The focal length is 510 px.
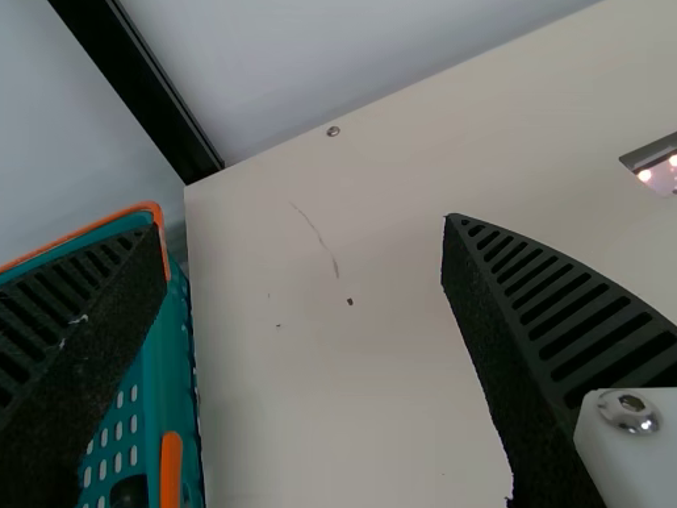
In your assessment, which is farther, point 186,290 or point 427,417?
point 186,290

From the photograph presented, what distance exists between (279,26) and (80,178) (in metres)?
0.265

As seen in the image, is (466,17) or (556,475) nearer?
(556,475)

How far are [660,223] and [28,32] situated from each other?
20.72 inches

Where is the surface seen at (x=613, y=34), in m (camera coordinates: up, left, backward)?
(0.207, -0.260, -0.468)

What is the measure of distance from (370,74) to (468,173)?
19.0 cm

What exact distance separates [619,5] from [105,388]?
22.58 inches

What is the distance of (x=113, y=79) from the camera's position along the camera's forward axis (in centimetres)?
44.1

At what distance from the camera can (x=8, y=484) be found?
0.076 metres

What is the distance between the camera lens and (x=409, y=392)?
1.095 feet

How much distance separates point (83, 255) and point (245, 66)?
44.1cm

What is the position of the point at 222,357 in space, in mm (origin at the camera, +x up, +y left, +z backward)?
(-78, 88, -393)

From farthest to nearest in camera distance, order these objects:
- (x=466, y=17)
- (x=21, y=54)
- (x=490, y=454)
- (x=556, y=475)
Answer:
(x=466, y=17), (x=21, y=54), (x=490, y=454), (x=556, y=475)

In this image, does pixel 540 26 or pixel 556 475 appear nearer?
pixel 556 475

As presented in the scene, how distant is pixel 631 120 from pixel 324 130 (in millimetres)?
274

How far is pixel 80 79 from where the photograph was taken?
47.1 cm

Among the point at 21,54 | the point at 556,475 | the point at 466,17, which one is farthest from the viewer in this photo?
the point at 466,17

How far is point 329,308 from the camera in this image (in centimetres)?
39.0

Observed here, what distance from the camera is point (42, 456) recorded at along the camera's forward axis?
8.4 centimetres

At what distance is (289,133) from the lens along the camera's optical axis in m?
0.568

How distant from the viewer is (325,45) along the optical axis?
51.1cm

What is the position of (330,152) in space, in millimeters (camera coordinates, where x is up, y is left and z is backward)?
(98, 8, -490)

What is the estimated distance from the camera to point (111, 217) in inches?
18.04
